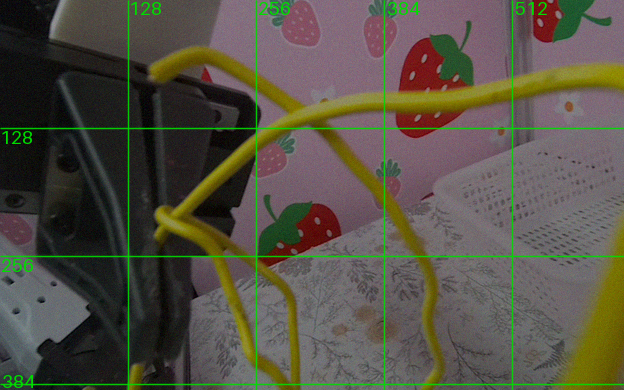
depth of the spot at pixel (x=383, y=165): 76.7 centimetres
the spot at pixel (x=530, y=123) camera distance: 80.4 centimetres
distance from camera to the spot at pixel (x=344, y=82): 70.0 centimetres
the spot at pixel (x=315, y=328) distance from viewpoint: 51.6 centimetres
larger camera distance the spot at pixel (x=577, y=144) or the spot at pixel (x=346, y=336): The spot at pixel (x=577, y=144)
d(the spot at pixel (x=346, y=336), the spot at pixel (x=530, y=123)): 60.1 centimetres
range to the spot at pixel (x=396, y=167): 77.5 centimetres
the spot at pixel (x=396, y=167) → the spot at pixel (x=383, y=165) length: 2.9 centimetres
